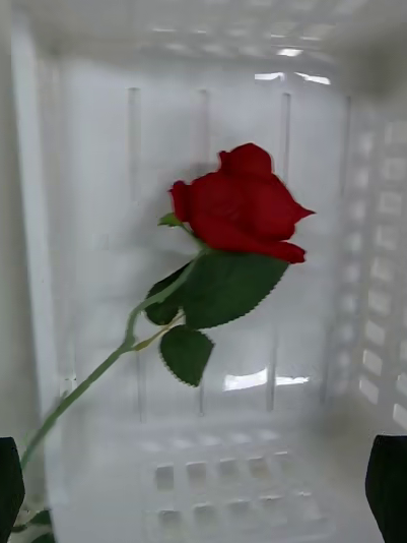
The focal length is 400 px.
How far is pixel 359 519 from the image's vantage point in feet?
0.956

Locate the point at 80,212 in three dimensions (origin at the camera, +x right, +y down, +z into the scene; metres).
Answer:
(-0.085, -0.041, 0.269)

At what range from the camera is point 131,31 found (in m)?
0.234

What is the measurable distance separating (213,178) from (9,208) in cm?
14.6

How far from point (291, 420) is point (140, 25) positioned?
0.319 meters

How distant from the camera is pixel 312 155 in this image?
29.2 centimetres

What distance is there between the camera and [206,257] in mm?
246

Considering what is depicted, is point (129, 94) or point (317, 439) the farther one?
point (317, 439)

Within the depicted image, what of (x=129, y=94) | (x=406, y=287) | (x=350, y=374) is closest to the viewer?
(x=129, y=94)

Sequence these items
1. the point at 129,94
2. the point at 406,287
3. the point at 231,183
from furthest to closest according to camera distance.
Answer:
the point at 406,287 → the point at 129,94 → the point at 231,183

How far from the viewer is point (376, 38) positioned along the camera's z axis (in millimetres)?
255

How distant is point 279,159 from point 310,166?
0.96 inches

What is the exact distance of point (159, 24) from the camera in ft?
0.754

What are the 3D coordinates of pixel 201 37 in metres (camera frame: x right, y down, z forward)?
(-0.001, -0.150, 0.247)

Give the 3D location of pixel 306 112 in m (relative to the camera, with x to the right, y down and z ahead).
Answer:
(0.073, -0.114, 0.283)

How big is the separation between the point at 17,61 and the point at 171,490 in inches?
12.10

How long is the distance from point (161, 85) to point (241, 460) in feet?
0.963

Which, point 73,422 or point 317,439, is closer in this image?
point 73,422

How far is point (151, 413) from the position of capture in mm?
321

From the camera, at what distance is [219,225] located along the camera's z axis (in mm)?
234

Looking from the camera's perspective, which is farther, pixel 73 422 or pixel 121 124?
pixel 73 422

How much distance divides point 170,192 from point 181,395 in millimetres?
160

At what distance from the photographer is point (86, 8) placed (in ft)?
0.678
